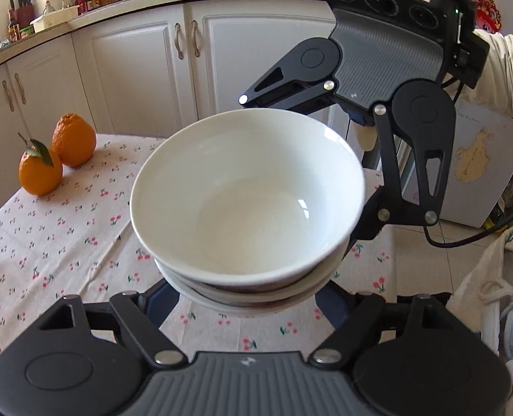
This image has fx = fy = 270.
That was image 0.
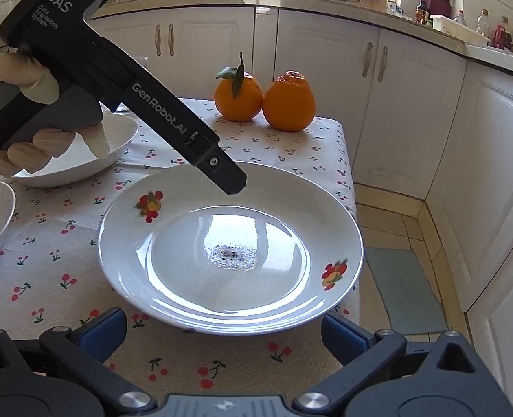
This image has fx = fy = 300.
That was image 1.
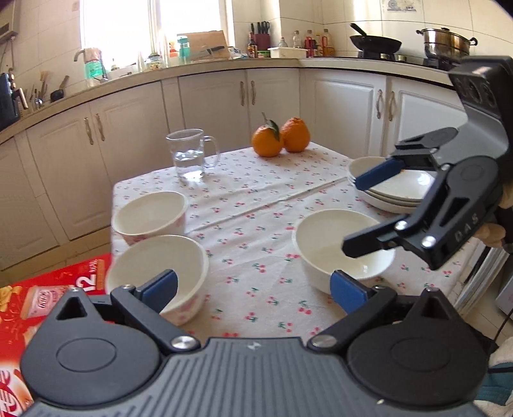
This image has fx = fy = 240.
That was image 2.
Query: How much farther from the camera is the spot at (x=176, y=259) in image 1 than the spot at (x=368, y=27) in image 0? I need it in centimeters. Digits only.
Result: 6.0
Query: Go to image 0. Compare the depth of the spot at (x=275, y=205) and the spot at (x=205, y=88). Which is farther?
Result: spot at (x=205, y=88)
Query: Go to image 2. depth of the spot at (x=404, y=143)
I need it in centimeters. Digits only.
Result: 21.7
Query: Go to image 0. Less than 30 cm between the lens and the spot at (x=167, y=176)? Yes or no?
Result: Yes.
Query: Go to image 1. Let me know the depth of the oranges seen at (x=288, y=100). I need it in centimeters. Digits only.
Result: 42.1
